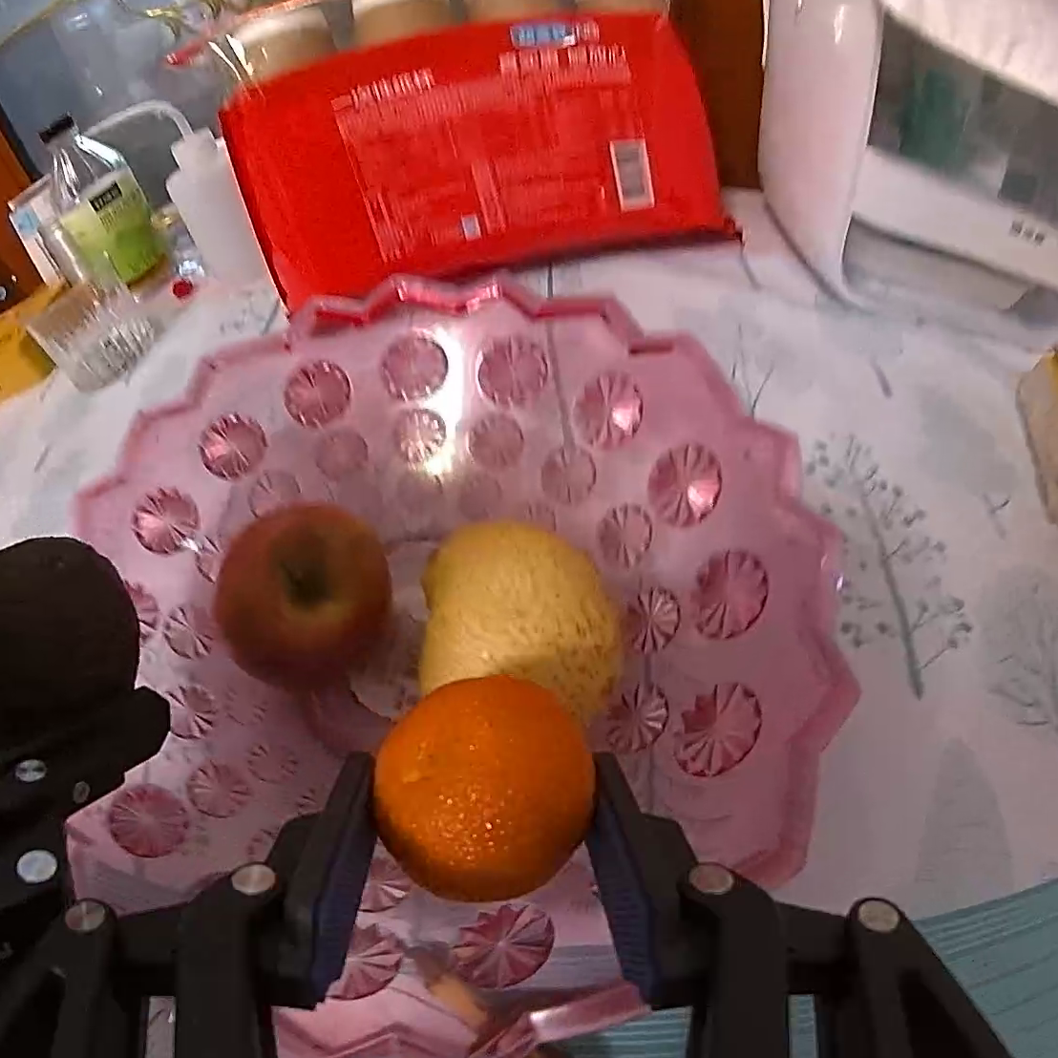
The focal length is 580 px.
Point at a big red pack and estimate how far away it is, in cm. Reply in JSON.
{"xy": [478, 159], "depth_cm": 24.4}
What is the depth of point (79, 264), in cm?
36.9
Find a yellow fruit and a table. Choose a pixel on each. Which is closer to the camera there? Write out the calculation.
Yellow fruit: at (526, 618), depth ≈ 15.0 cm
Table: at (956, 646), depth ≈ 18.8 cm
Comparison: 15.0 < 18.8
Closer: yellow fruit
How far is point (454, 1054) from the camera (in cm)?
10.5
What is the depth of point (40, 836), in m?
0.078
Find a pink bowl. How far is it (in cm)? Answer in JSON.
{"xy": [746, 494], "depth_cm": 16.9}
